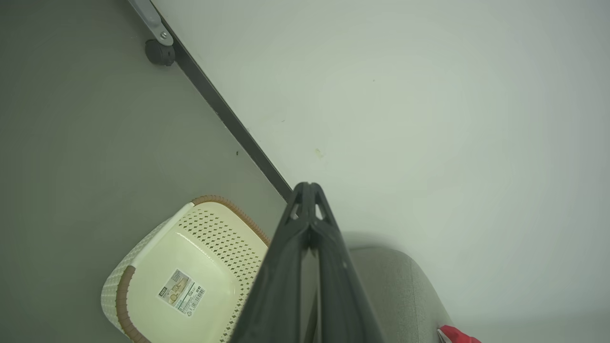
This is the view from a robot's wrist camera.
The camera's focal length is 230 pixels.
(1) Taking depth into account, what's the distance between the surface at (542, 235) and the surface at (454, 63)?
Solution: 559 millimetres
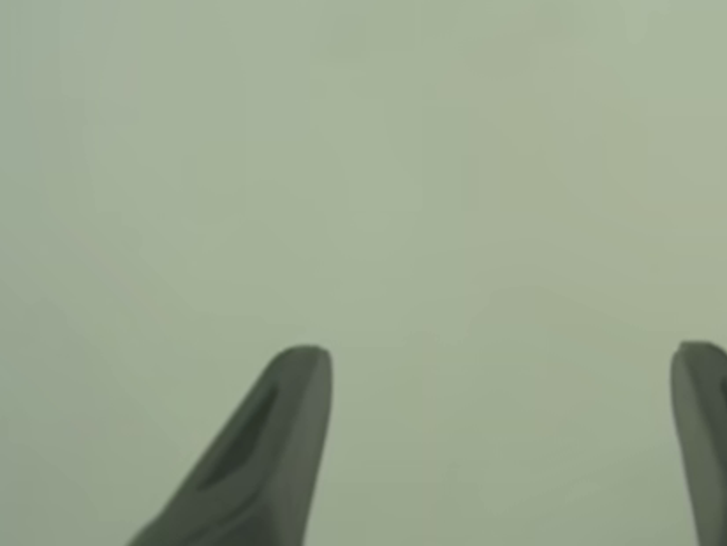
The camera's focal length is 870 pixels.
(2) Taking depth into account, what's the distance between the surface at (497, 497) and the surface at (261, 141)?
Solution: 246 millimetres
